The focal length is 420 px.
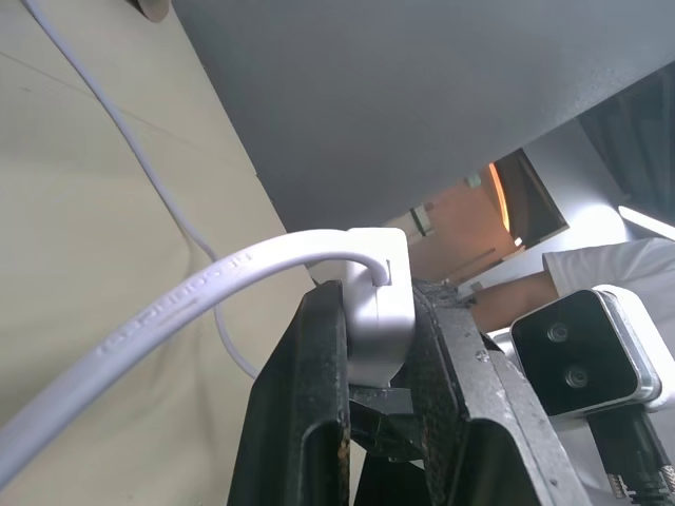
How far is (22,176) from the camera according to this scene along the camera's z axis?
20.8cm

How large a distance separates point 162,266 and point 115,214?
0.044 meters

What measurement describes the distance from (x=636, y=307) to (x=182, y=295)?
164 millimetres

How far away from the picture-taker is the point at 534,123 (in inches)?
32.99

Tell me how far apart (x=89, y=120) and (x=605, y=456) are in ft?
1.133

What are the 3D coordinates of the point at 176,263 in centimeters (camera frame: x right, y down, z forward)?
(-11.6, 0.6, 30.0)

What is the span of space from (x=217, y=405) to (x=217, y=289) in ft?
0.714

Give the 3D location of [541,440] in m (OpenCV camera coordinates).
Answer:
(0.029, 0.027, 0.059)

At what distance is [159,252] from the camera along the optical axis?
287mm

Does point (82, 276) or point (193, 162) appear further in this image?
point (193, 162)

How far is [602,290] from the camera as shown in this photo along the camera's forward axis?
15.8cm

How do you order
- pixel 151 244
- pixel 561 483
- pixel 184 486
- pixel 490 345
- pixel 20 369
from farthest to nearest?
pixel 151 244
pixel 184 486
pixel 20 369
pixel 490 345
pixel 561 483

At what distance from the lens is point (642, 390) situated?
0.134 metres

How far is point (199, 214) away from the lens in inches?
14.54

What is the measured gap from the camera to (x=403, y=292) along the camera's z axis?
8.3 centimetres

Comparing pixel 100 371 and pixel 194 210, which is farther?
pixel 194 210

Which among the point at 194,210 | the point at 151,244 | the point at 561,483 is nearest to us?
the point at 561,483

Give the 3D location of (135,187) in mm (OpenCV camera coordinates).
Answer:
(-146, -49, 299)

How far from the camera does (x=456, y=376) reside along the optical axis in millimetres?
65

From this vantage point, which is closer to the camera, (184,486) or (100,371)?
(100,371)

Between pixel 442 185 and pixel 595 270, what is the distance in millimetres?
357

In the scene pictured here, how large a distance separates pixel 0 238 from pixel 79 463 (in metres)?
0.102

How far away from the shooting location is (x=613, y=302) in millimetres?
151
